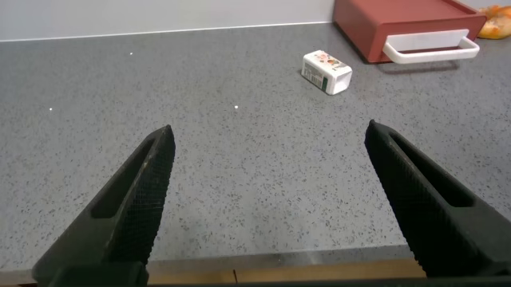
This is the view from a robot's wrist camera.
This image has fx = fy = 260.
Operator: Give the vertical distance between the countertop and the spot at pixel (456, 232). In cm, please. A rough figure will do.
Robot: 19 centimeters
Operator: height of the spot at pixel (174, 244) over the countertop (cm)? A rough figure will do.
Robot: 0 centimeters
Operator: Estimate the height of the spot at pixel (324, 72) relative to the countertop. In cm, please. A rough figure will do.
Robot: 3 centimeters
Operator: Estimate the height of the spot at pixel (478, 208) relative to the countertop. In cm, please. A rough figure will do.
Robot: 19 centimeters
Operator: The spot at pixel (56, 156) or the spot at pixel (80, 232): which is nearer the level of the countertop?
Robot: The spot at pixel (56, 156)
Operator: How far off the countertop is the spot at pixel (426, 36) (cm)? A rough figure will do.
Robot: 5 centimeters
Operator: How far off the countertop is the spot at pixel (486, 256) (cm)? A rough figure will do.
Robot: 19 centimeters
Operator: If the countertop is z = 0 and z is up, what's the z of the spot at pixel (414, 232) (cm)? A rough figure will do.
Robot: 17 centimeters
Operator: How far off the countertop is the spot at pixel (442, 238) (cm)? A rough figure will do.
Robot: 18 centimeters
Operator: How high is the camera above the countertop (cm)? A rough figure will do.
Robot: 26 centimeters
